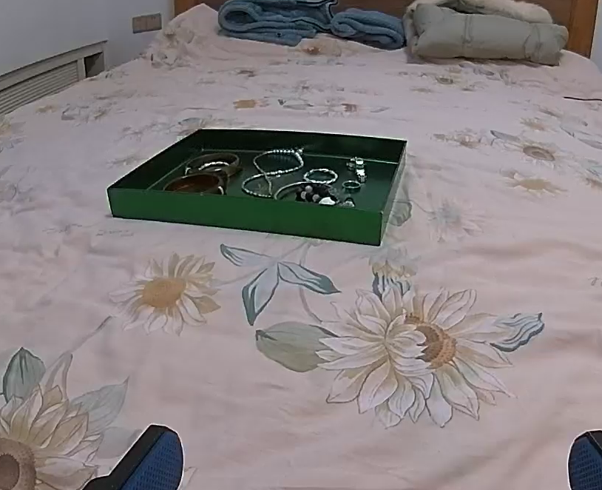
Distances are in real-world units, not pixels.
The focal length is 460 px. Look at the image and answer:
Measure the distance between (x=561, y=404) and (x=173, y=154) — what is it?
0.53 m

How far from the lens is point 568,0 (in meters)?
1.50

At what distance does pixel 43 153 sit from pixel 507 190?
76.6 cm

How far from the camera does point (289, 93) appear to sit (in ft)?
3.17

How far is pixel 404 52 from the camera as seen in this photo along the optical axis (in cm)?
146.4

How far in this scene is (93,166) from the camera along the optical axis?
0.64 metres

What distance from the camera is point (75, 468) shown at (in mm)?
213

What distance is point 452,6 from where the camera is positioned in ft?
4.59

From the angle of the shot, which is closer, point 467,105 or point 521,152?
point 521,152

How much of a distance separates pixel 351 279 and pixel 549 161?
1.423ft

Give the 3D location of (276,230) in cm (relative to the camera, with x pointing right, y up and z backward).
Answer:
(-2.3, 1.4, -42.8)

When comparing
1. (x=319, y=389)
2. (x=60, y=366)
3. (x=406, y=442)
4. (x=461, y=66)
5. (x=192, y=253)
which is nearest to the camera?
(x=406, y=442)

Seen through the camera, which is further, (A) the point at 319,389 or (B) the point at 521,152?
(B) the point at 521,152

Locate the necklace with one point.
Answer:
(274, 166)

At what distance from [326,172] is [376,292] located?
0.815 ft

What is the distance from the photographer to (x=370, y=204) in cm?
47.5

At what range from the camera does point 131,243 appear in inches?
16.66

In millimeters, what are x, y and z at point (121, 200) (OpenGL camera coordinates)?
(-195, 51, -469)
